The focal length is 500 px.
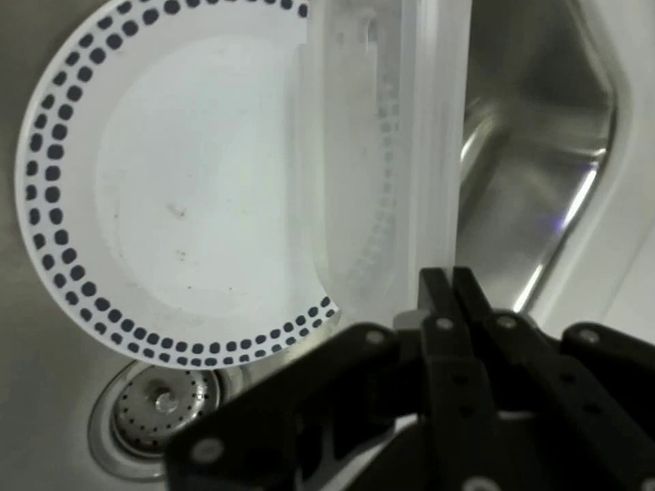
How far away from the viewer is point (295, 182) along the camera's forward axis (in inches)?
14.32

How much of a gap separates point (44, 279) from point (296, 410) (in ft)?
0.828

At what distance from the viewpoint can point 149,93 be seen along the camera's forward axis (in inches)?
11.60

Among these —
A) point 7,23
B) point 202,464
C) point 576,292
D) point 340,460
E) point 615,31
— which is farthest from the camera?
point 576,292

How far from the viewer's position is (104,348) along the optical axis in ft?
1.121

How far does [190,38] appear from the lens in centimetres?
29.2

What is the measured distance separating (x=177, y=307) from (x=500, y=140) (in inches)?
11.98

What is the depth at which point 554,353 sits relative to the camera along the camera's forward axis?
0.105 meters

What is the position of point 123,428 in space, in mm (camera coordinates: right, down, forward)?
(-147, 133, 370)

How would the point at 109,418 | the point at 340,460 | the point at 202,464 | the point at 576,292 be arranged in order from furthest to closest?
1. the point at 576,292
2. the point at 109,418
3. the point at 340,460
4. the point at 202,464

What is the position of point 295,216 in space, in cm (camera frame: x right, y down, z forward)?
(-2.4, -2.2, 37.4)

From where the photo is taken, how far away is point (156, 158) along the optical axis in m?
0.312

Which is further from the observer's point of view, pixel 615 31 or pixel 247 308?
pixel 247 308

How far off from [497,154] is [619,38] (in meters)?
0.143

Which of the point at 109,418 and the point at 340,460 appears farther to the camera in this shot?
the point at 109,418

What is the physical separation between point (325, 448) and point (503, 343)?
4.8 cm

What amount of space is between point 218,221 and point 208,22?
124 mm

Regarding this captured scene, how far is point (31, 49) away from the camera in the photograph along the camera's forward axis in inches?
10.38

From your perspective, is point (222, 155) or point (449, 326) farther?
point (222, 155)

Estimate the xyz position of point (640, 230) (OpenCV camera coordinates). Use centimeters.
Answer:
(28.1, -1.4, 43.5)

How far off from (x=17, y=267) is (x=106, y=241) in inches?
1.89

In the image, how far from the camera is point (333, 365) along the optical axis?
0.109 m

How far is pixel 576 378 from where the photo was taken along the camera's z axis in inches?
3.73
